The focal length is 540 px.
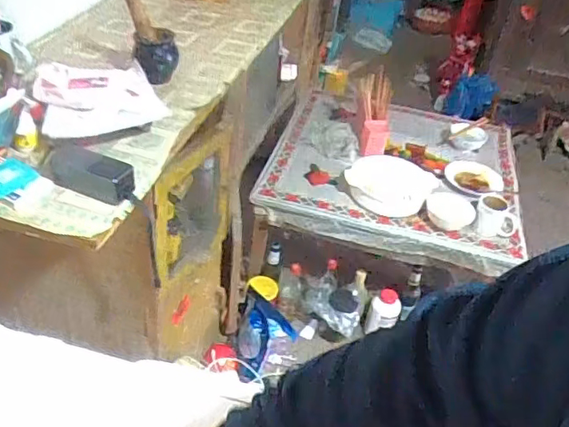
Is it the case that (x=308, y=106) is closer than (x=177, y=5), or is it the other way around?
(x=177, y=5)

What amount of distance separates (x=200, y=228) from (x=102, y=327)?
12.76 inches

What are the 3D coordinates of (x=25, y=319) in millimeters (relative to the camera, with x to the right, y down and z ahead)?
(-592, 243, 1199)

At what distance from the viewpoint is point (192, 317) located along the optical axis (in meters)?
1.361

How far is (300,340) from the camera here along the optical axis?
180.9cm

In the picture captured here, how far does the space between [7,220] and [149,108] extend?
346 millimetres

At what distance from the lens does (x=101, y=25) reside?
1364 mm

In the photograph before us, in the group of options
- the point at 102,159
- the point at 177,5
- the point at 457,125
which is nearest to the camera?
the point at 102,159

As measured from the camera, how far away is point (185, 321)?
1346mm

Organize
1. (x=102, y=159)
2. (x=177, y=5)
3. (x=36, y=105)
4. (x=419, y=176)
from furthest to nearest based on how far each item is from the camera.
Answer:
(x=419, y=176), (x=177, y=5), (x=36, y=105), (x=102, y=159)

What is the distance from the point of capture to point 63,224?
778 millimetres

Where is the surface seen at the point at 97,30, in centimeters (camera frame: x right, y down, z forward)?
(-47.2, -46.2, 133.5)

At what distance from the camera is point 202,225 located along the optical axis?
130.4 centimetres

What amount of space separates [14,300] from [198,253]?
0.429 m

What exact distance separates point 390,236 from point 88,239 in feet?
3.265

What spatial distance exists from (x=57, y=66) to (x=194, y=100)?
27.6cm

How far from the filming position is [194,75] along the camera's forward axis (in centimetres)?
119.6

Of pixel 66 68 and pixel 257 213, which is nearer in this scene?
pixel 66 68

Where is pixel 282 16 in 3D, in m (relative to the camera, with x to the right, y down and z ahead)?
(-0.007, -0.606, 1.652)

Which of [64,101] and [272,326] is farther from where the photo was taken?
[272,326]

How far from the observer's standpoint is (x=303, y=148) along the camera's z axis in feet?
5.861

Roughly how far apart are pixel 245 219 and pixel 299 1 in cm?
75.3

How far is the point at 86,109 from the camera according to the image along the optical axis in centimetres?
98.7
